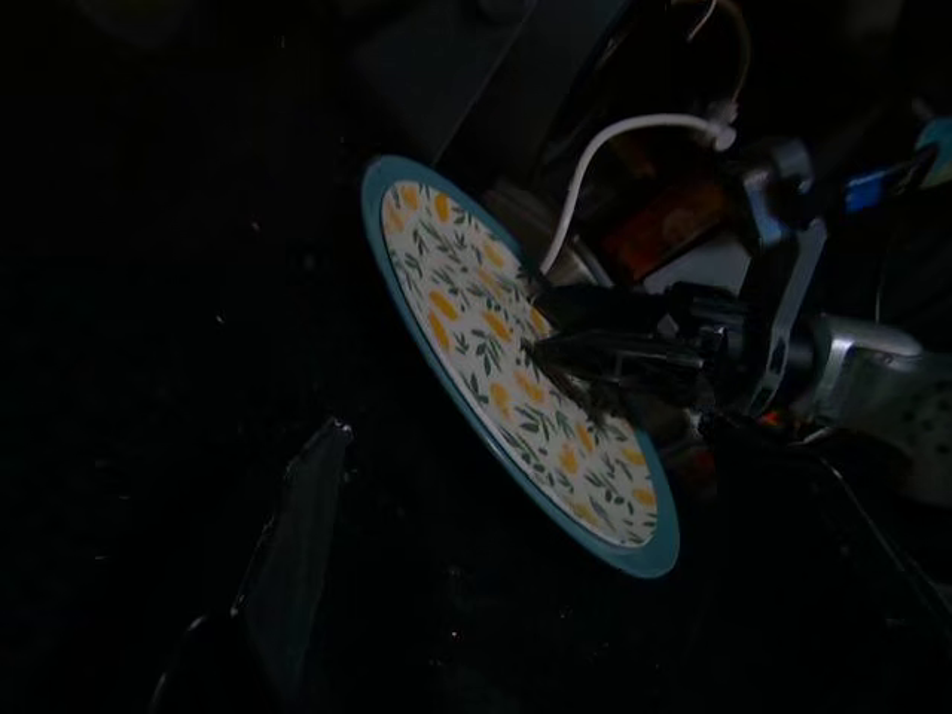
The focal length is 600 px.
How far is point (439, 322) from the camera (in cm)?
22.5
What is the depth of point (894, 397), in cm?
29.1
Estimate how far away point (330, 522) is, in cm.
9.9
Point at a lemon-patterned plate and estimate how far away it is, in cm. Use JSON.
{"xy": [451, 267], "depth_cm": 26.8}
